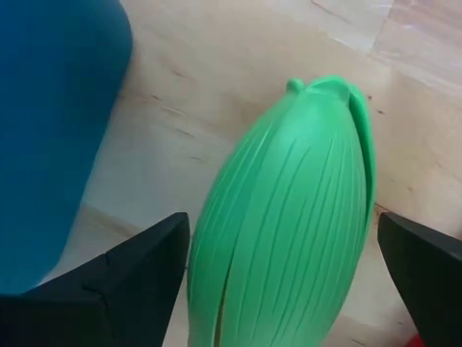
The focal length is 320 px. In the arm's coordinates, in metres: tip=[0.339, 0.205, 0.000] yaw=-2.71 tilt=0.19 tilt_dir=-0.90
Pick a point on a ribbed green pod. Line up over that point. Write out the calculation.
Ribbed green pod: at (280, 235)
Where the gripper would land: (293, 226)
Offset right in the picture: about -0.005 m
Offset up in the picture: about 0.007 m, after correcting for the viewing angle (in raw pixels, the point is below the landing spot)
Picture right, in the arm's axes = (cos(yaw), sin(yaw)) = (cos(-2.71), sin(-2.71)) = (-0.908, -0.418)
Picture up, in the arm's axes = (-sin(yaw), cos(yaw)) = (0.418, -0.908)
Move = offset right * picture right + offset up * picture up = -0.005 * (-0.908, -0.418) + 0.007 * (0.418, -0.908) = (0.007, -0.004) m
Target = tip + move = (0.339, 0.205) + (0.007, -0.004) = (0.346, 0.201) m
Length of the move = sqrt(0.007^2 + (-0.004)^2) = 0.008 m
Already lined up (within 0.02 m)? 0.008 < 0.02, so yes
